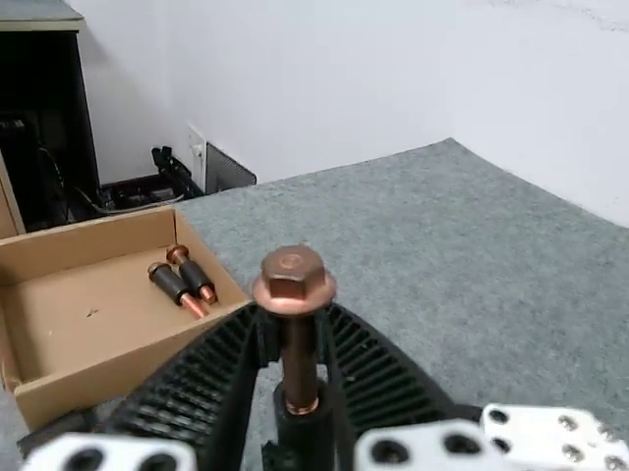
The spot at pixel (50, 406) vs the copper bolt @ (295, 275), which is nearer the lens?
the copper bolt @ (295, 275)
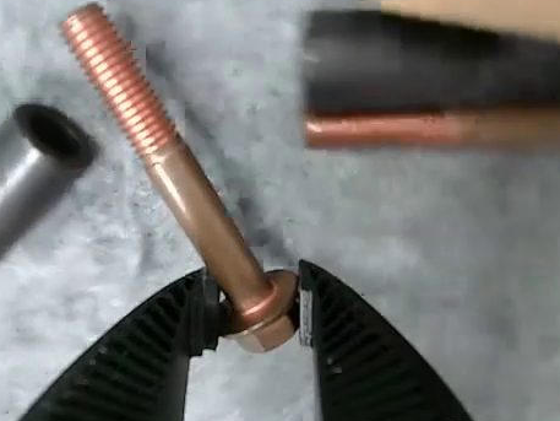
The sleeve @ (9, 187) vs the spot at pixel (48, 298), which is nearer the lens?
the sleeve @ (9, 187)
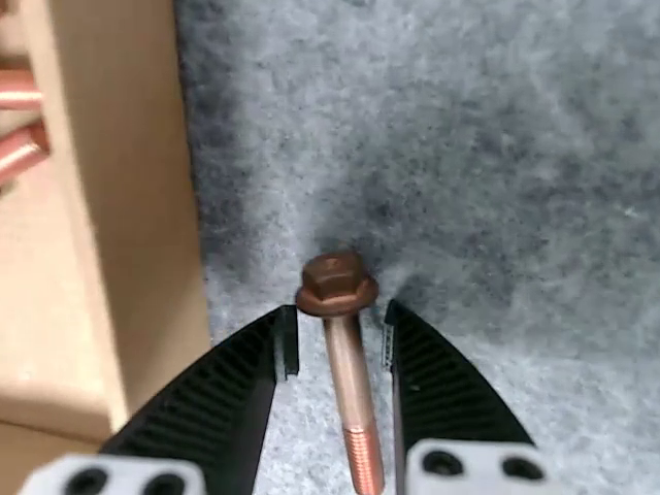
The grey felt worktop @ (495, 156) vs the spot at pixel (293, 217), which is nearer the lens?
the grey felt worktop @ (495, 156)
